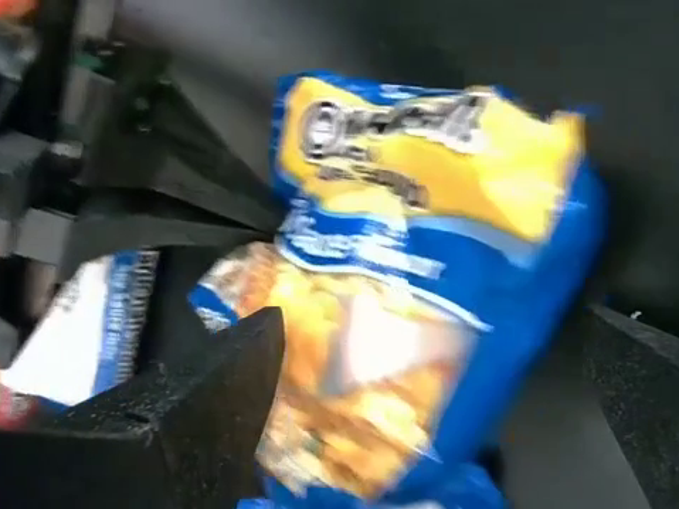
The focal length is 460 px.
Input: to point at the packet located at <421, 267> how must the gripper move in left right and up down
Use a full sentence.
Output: Relative to where the gripper currently aims, the packet located at <421, 267> lies 0.5 cm left and 1.0 cm up.
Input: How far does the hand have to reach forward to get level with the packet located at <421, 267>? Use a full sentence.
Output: The packet located at <421, 267> lies ahead of the gripper tips, along the gripper axis, by 1.4 cm.
